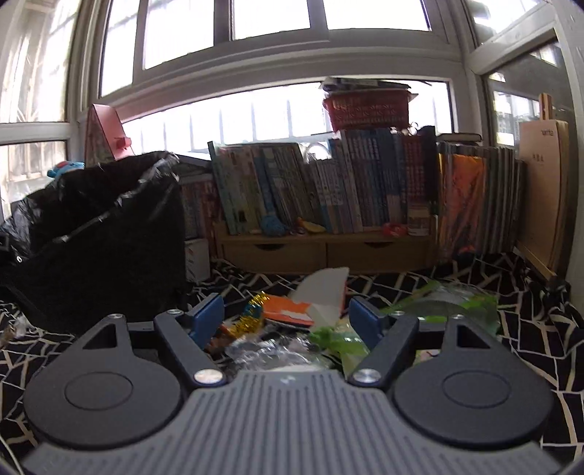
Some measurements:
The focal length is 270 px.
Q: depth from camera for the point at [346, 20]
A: 59.7 centimetres
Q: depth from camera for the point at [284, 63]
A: 65.7 centimetres
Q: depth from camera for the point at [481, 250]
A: 46.8 centimetres
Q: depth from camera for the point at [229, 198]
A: 64.8 centimetres
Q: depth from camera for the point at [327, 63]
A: 63.8 centimetres
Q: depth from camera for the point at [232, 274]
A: 60.3 centimetres
